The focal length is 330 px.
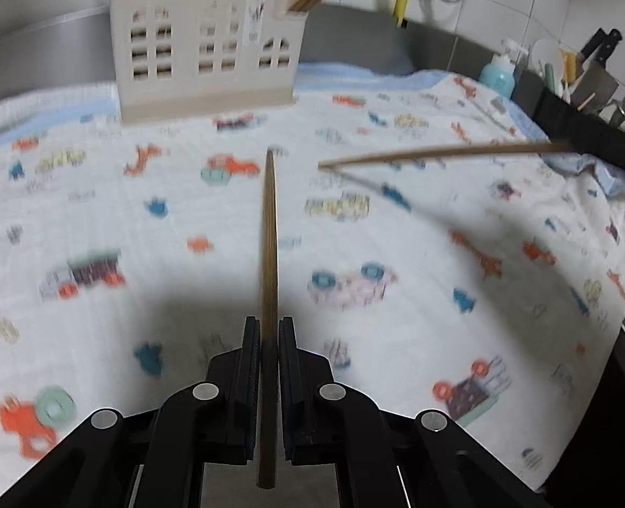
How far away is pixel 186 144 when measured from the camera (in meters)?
0.254

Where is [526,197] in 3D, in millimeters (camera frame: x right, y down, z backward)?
(248, -60, -315)

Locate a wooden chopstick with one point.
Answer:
[268, 241]

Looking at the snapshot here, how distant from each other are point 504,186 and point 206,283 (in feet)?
1.058

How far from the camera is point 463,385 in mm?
155

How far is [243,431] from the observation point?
0.225ft

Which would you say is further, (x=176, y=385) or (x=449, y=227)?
(x=449, y=227)

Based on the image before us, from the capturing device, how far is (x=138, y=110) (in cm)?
26.0

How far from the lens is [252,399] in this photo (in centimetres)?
7.9

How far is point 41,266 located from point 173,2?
231 millimetres

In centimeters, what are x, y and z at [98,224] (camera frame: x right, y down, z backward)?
(-13.7, -1.9, -17.9)

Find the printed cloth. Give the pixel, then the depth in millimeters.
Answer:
(0,219), 159 millimeters

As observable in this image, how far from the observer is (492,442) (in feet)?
0.438

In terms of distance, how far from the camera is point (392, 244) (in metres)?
0.217

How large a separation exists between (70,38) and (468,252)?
0.447 m

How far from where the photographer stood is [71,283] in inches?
5.77

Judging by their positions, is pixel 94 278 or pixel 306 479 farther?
pixel 94 278

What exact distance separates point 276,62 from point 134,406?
0.322 m

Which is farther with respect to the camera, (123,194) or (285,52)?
(285,52)
